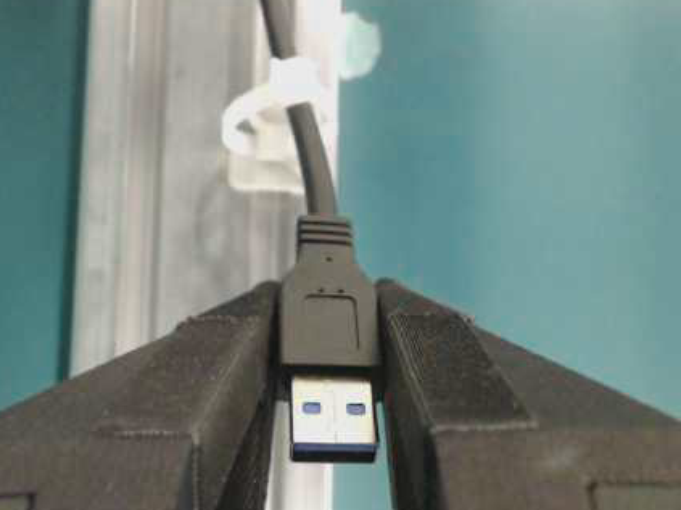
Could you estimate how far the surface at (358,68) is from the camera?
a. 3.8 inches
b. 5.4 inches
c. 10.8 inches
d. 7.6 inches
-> c
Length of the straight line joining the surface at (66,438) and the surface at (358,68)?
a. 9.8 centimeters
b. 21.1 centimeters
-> b
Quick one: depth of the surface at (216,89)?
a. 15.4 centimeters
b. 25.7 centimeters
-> b
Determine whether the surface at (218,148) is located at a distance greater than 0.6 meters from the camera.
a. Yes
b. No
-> b
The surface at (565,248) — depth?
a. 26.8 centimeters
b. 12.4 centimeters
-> a
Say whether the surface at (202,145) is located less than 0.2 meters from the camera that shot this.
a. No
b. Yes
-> a
